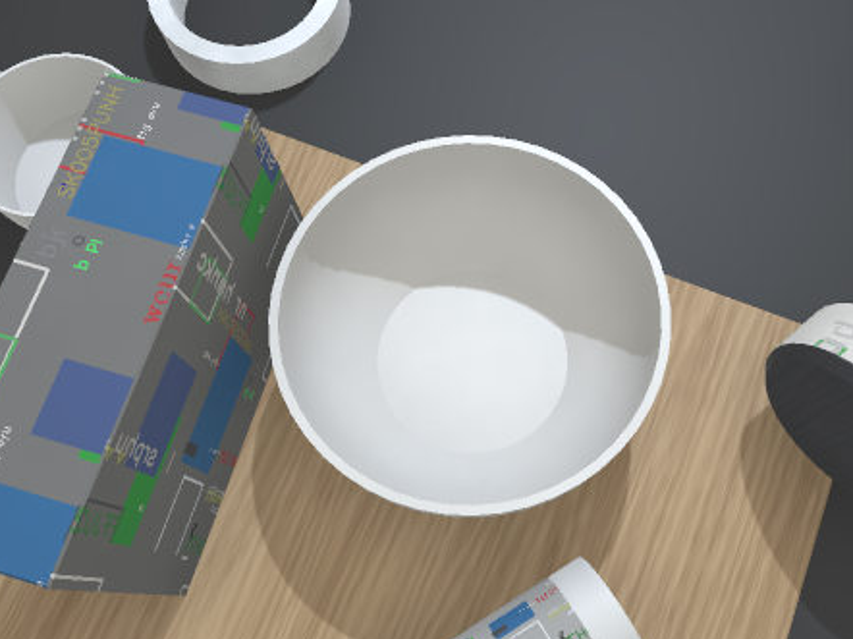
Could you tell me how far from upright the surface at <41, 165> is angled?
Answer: 90 deg.
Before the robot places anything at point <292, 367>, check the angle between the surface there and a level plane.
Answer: 83 deg.
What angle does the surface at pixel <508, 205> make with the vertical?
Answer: 28 deg.
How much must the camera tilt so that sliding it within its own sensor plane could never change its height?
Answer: 20 deg.
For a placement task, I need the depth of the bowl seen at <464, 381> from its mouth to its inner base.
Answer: 6.0 cm.
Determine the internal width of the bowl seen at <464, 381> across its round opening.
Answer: 14.5 cm.
